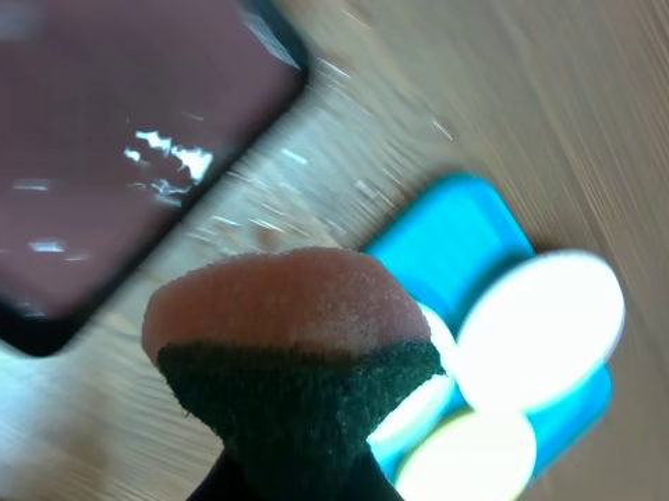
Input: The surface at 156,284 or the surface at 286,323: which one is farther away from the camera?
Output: surface at 156,284
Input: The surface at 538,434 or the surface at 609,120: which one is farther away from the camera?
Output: surface at 538,434
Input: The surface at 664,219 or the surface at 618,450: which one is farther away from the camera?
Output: surface at 618,450
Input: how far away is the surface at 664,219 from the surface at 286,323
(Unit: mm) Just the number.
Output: 580
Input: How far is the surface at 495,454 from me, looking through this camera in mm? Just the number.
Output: 545
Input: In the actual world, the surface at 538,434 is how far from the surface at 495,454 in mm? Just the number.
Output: 74
